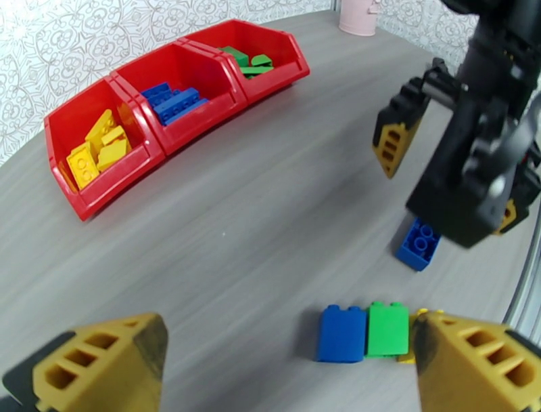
Suppose a depth sensor read the blue lego at pixel 342,328 as exactly as far away as the blue brick at pixel 166,110, and the reading for the blue brick at pixel 166,110 was accurate. Was the reading for the blue lego at pixel 342,328 too high or too low?
a. too high
b. too low
a
If I exchange the positions of the blue lego at pixel 342,328 and the blue brick at pixel 166,110, which way does the blue lego at pixel 342,328 travel in this photo, left or right?
a. right
b. left
b
Which way, leftward or rightward in the camera's view, must the blue brick at pixel 166,110 be slid to knock into the blue lego at pixel 342,328?
a. rightward
b. leftward
a
